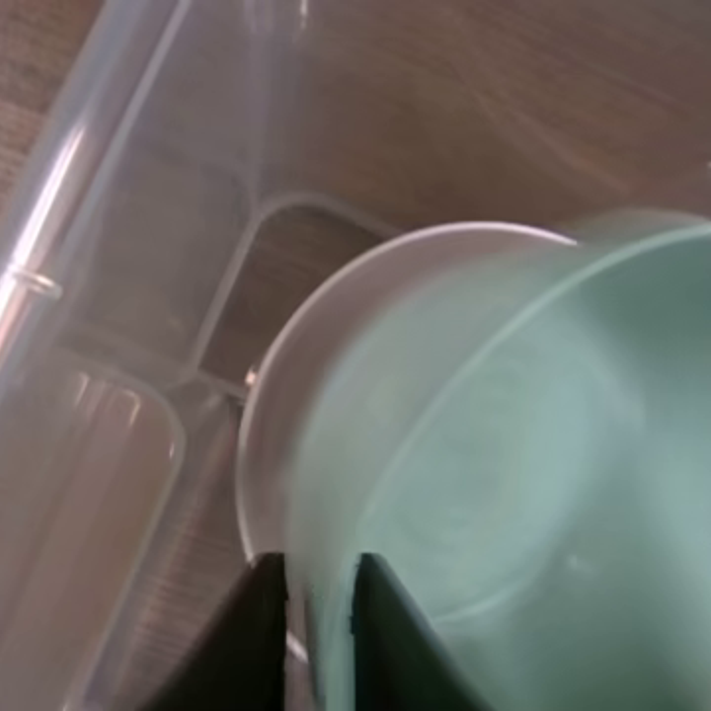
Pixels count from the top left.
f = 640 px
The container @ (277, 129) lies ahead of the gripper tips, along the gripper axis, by fifteen centimetres.
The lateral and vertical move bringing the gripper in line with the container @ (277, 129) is two centimetres left and five centimetres up.
